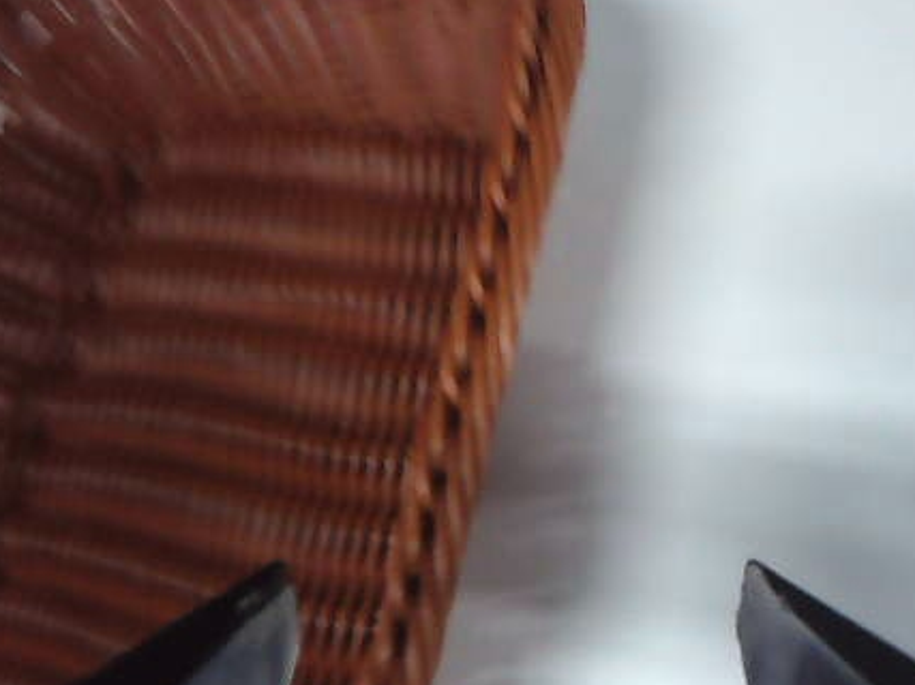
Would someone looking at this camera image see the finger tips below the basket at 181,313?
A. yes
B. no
A

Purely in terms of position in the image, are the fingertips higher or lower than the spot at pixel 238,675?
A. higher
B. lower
A

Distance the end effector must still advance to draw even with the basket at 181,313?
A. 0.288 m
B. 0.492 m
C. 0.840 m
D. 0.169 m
D

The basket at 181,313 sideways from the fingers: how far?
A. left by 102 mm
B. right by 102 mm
A

